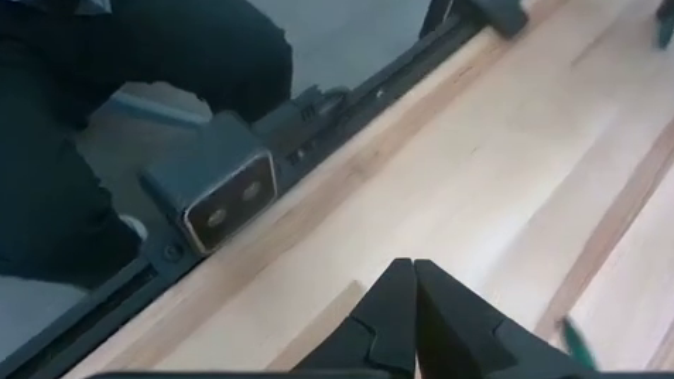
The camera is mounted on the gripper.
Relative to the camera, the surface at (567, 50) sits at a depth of 12 inches.
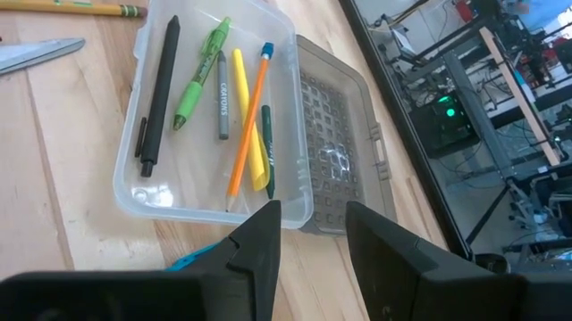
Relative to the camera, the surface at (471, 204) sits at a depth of 123 inches.
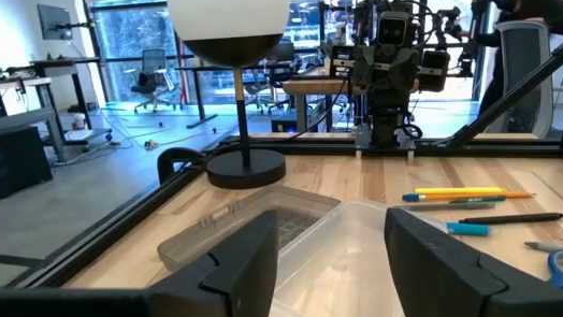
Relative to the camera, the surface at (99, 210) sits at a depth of 100 inches.
